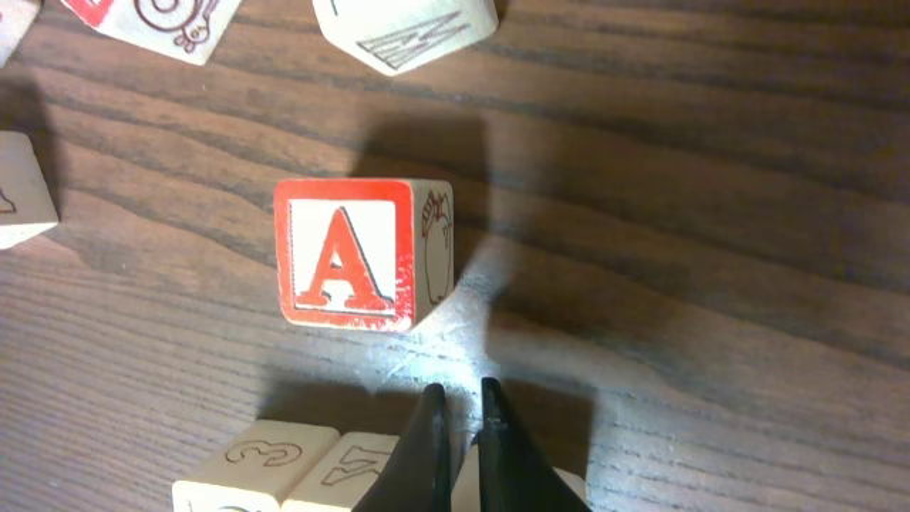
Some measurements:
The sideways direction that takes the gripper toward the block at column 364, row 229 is left.
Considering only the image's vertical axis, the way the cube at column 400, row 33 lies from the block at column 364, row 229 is up.
